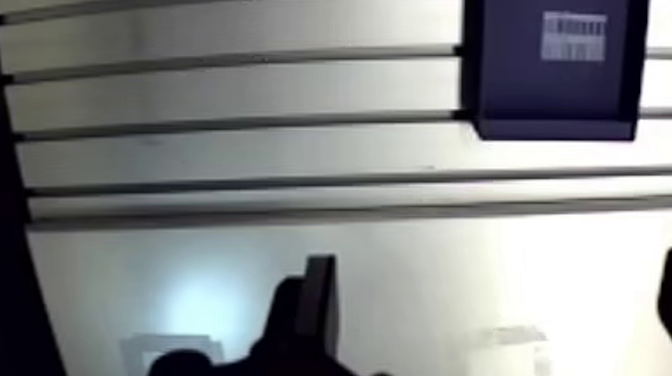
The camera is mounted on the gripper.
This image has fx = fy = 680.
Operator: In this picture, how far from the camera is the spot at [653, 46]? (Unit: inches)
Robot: 18.9
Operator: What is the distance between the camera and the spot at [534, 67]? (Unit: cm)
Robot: 48.3
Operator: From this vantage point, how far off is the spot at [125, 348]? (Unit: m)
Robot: 0.580
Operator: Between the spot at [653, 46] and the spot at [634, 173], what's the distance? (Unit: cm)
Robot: 10.8
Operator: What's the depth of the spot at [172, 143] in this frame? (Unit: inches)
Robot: 20.5
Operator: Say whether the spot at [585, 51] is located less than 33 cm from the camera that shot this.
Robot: no
